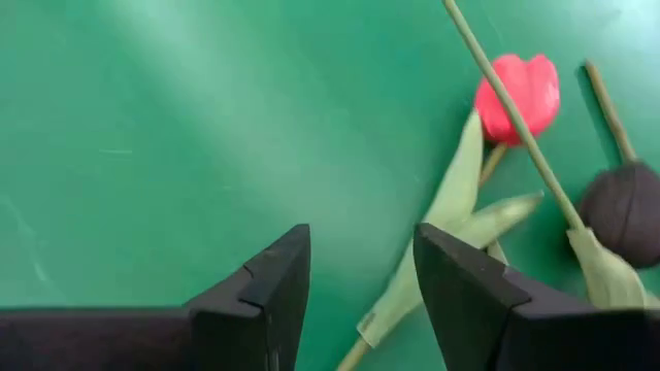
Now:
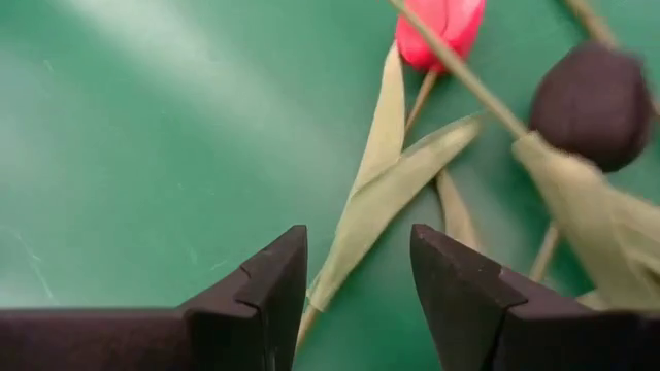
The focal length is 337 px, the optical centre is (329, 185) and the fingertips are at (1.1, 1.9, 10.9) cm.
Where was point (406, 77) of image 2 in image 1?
[484, 143]
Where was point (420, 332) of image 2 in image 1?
out of view
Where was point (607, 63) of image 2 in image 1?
[657, 186]
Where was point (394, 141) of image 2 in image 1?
[466, 200]
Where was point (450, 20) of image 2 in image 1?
[534, 107]
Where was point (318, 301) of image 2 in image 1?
[371, 338]
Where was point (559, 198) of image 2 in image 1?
[605, 291]
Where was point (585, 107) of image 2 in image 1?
[636, 218]
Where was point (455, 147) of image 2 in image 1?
[513, 220]
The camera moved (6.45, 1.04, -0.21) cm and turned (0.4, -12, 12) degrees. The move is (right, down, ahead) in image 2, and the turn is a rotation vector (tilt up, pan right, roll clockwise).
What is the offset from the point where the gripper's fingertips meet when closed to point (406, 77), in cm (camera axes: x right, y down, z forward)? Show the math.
In image 1: (484, 143)
Lens distortion: small
Without the rotation = (484, 143) rotated by (-0.4, 12, -12) degrees = (565, 97)
Shift in x = 565 − 406 = 159 px
Pixels from centre = 565 − 329 = 236 px
Depth = (focal length × move right − pixels from centre × move ahead) ÷ shift = (337 × 6.45 − 236 × (-0.21)) ÷ 159 = (2173.65 − (-49.56)) ÷ 159 = 2223.21 ÷ 159 = 14.0 cm
Right of the camera = (x − centre x) × depth ÷ focal length = (406 − 329) × 14.0 ÷ 337 = 3.2 cm
Down from the camera = (y − centre y) × depth ÷ focal length = (77 − 185) × 14.0 ÷ 337 = -4.5 cm
From the fingertips = (right, down, depth) − fingertips = (3.2, -4.5, 14.0) − (1.1, 1.9, 10.9) = (2.1, -6.4, 3.1) cm
Between the fingers? no
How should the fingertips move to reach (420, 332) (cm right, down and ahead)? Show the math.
In image 1: out of view, so can't triangulate
Estimated depth ≈ 12.5 cm
Right of the camera = (x − centre x) × depth ÷ focal length = (420 − 329) × 12.5 ÷ 337 = 3.4 cm
Down from the camera = (y − centre y) × depth ÷ focal length = (332 − 185) × 12.5 ÷ 337 = 5.5 cm
From the fingertips = (right, down, depth) − fingertips = (3.4, 5.5, 12.5) − (1.1, 1.9, 10.9) = (2.3, 3.6, 1.6) cm
Between the fingers? no
